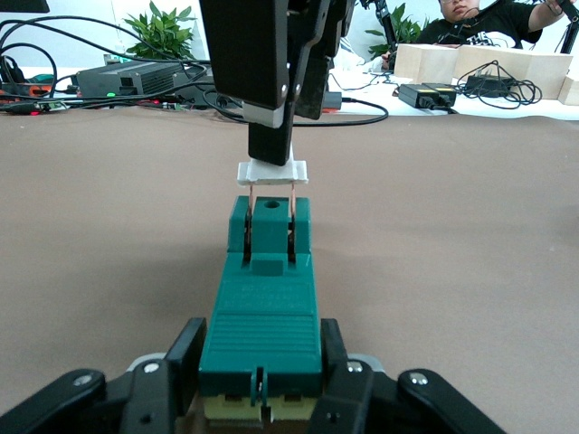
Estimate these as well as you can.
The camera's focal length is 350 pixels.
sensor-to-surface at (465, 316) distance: 0.182 meters
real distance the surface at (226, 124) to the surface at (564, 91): 0.748 meters
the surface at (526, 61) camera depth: 0.747 meters
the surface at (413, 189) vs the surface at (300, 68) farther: the surface at (413, 189)
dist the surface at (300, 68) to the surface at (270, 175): 0.058 meters
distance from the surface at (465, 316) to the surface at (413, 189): 0.162 meters
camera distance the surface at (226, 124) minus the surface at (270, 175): 0.320 meters
